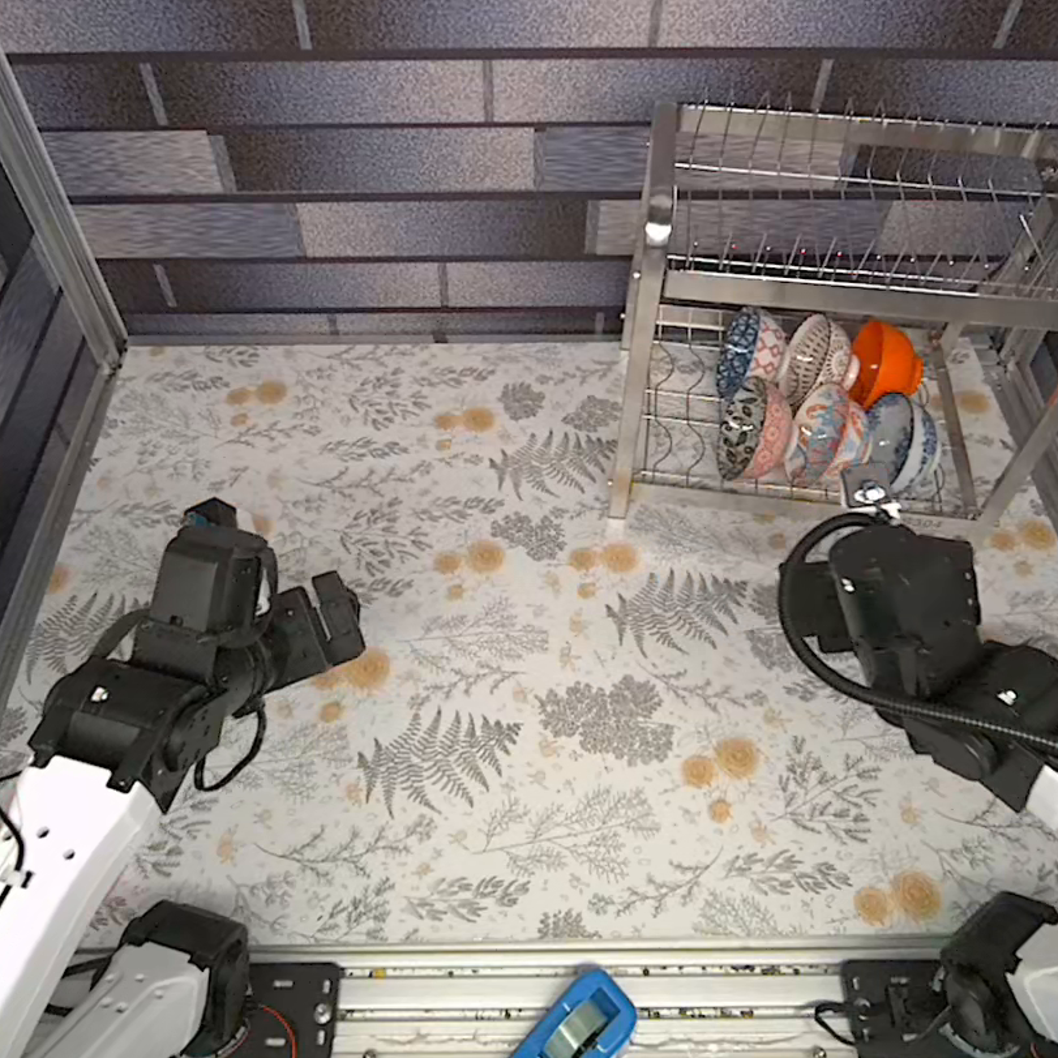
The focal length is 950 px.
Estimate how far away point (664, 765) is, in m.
0.89
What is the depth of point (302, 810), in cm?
86.4
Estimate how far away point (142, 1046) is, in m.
0.58
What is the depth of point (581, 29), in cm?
96.0
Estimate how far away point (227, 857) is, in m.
0.84
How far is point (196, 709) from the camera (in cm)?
53.2
